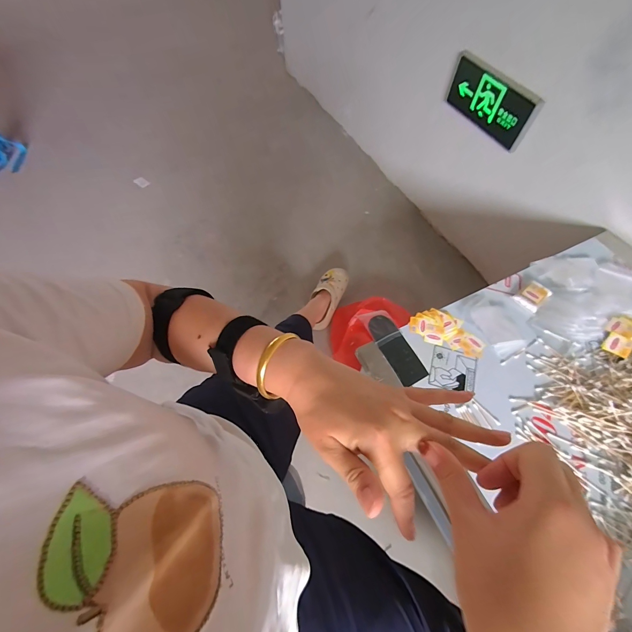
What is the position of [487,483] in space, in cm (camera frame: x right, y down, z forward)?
(12.1, 11.8, 21.5)

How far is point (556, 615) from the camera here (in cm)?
14.1

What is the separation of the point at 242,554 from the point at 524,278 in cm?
85.1

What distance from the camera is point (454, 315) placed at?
710mm

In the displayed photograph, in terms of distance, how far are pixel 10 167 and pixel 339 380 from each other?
256.2cm

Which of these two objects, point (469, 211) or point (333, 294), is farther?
point (469, 211)

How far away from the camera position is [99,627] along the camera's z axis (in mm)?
139

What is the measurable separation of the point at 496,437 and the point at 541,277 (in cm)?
70.8

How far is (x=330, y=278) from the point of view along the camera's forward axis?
3.924 feet

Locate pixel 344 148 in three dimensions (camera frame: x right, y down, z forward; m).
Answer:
(0.170, -1.013, 1.842)

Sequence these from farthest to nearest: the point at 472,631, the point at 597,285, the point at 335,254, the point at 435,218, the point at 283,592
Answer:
the point at 435,218 → the point at 335,254 → the point at 597,285 → the point at 283,592 → the point at 472,631

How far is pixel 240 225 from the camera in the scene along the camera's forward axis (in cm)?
160.2

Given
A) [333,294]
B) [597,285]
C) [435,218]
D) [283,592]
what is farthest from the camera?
[435,218]

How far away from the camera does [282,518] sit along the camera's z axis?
1.274 feet

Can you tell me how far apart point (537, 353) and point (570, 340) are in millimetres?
85

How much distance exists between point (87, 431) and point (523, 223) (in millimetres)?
1440

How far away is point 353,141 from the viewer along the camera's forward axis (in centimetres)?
180.5

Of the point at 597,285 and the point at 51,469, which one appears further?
the point at 597,285

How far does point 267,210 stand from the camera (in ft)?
5.252

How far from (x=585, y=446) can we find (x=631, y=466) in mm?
66

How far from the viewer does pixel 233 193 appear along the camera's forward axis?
5.251ft

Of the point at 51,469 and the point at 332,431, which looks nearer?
the point at 51,469

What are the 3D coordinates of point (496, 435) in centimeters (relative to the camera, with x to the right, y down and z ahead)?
(14.2, 9.4, 24.0)
